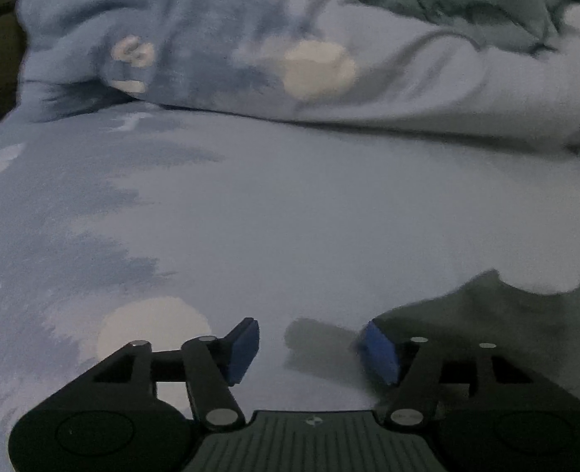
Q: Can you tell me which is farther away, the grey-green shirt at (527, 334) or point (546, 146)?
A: point (546, 146)
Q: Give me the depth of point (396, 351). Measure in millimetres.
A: 94 millimetres
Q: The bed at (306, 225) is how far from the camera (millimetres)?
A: 242 millimetres
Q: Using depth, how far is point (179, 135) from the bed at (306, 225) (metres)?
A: 0.187 metres
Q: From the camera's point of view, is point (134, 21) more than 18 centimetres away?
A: yep
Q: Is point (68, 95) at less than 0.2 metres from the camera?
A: nope
